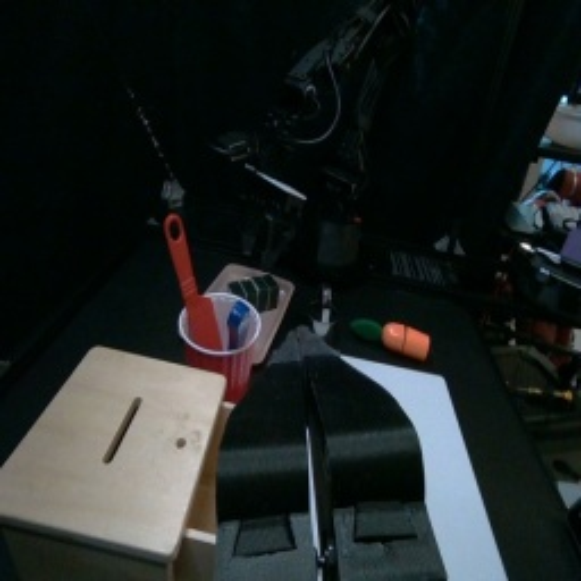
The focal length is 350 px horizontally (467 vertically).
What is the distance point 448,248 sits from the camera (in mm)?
851

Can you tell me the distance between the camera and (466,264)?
80.9 centimetres

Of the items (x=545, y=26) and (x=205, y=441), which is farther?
(x=545, y=26)

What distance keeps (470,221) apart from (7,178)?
35.04 inches

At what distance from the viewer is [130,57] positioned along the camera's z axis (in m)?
0.695

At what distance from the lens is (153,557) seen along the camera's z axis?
22.2 centimetres

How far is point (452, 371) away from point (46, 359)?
0.581 m

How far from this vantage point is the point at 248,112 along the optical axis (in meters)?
0.819

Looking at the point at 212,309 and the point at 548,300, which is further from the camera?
the point at 548,300

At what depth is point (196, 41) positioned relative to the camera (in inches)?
30.72

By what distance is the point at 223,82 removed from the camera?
80.1cm

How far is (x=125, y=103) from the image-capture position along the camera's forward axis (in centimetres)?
70.0

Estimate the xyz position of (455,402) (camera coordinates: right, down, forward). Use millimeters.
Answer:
(233, 113, 493)

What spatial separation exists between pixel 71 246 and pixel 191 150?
36.0 centimetres

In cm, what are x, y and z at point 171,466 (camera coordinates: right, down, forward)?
(-9.0, 9.6, 26.2)

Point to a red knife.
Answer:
(178,262)

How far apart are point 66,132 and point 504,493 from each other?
2.435 feet

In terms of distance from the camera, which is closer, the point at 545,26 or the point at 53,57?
the point at 53,57
